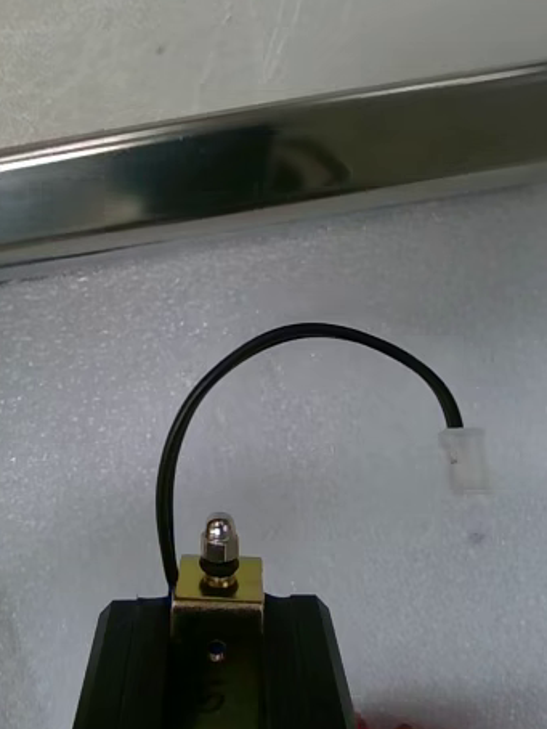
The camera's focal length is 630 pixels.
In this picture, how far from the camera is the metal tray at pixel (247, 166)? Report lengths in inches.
2.9 inches.
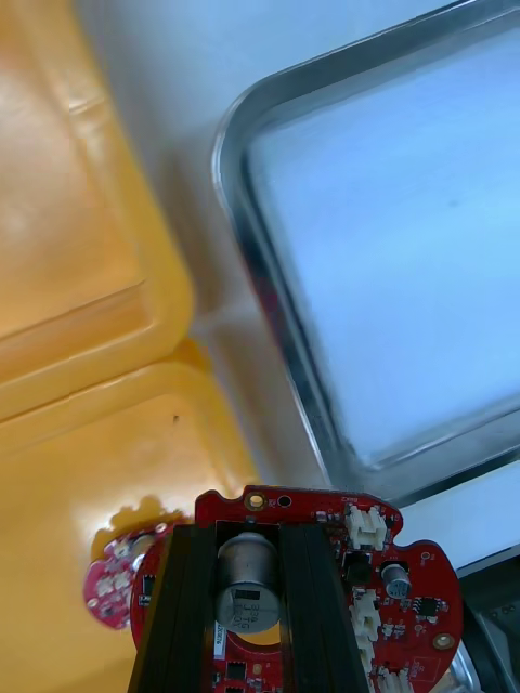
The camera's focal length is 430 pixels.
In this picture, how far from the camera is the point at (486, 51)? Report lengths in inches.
8.3 inches.
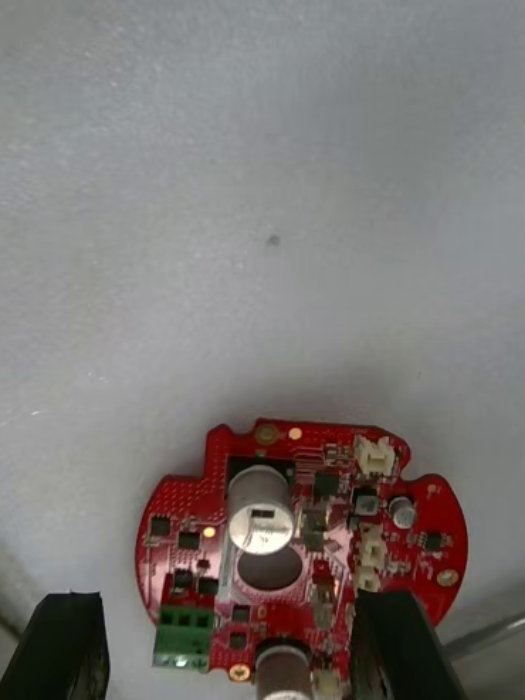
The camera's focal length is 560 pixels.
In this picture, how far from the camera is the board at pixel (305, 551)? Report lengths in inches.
5.9 inches.
